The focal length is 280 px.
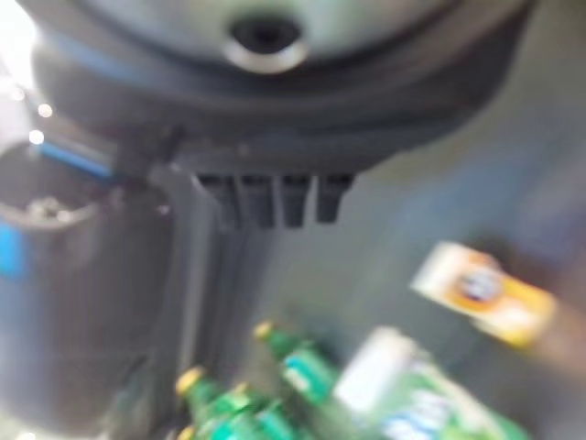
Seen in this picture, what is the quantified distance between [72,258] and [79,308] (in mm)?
17

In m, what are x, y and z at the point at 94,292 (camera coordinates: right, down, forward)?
(-0.061, 0.019, 0.085)

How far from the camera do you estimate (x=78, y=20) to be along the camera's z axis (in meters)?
0.038

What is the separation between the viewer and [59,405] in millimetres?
87

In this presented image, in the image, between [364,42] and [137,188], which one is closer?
[364,42]

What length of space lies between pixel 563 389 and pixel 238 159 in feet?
0.909

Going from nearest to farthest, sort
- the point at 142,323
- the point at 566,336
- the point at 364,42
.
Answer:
the point at 364,42 < the point at 142,323 < the point at 566,336

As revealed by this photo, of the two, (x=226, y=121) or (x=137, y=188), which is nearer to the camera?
(x=226, y=121)

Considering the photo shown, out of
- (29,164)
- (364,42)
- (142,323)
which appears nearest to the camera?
(364,42)

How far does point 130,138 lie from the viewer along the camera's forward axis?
0.060 m

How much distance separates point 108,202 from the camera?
0.256ft

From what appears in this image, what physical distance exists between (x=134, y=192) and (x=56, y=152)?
0.020 m

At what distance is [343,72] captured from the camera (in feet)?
0.163

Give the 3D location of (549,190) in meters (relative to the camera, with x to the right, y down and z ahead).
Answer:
(0.217, -0.033, 0.232)

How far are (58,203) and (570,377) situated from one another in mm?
312

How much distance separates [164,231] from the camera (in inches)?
3.72

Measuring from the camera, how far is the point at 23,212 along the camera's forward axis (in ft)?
0.234

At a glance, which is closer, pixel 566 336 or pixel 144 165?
pixel 144 165

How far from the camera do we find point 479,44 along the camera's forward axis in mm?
46

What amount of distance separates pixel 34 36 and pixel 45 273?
6.4 cm

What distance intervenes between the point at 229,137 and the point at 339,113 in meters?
0.025

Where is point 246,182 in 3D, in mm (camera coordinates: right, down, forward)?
(-17, -18, 106)

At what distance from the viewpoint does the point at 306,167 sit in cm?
7.7
